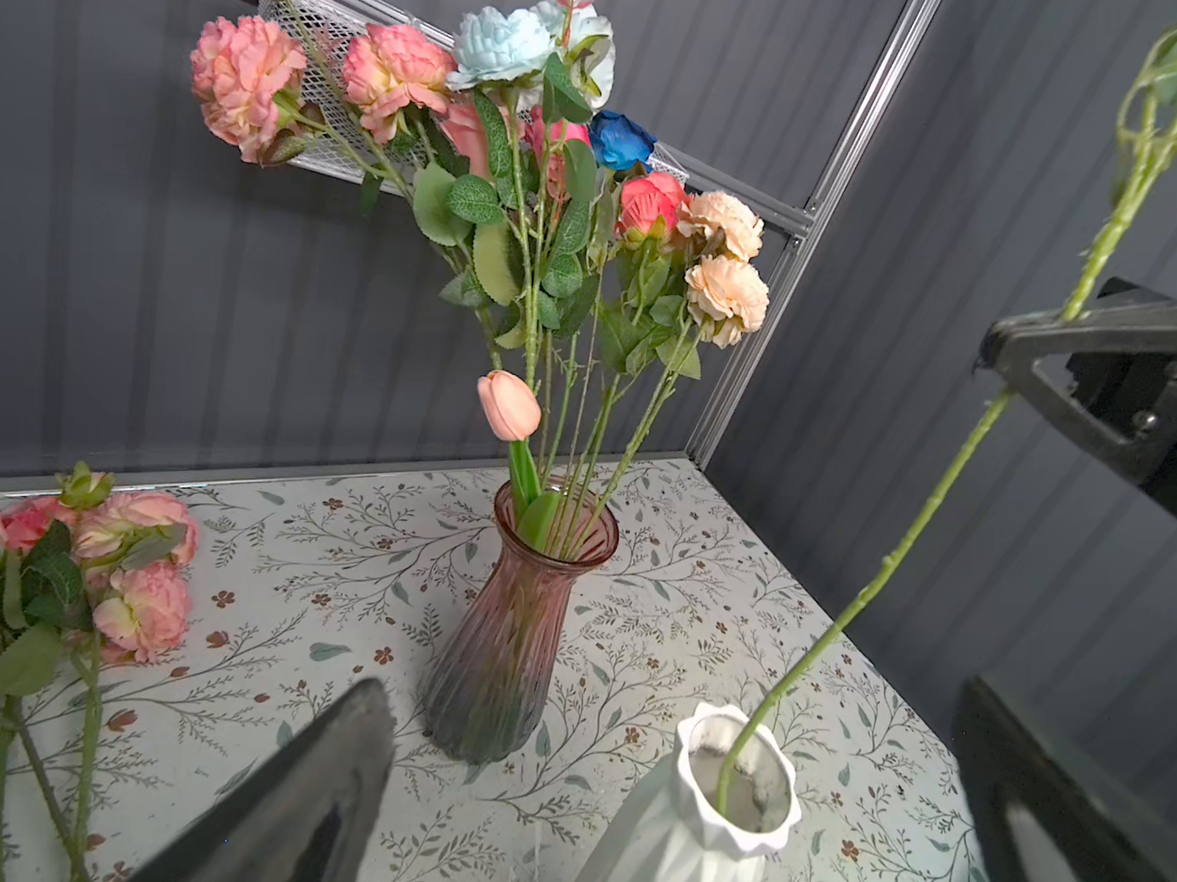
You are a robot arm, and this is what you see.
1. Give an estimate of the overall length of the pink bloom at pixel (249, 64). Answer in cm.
7.0 cm
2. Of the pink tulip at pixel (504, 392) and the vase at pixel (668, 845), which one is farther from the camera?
The pink tulip
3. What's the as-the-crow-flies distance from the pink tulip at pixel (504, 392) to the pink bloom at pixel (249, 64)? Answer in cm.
22.9 cm
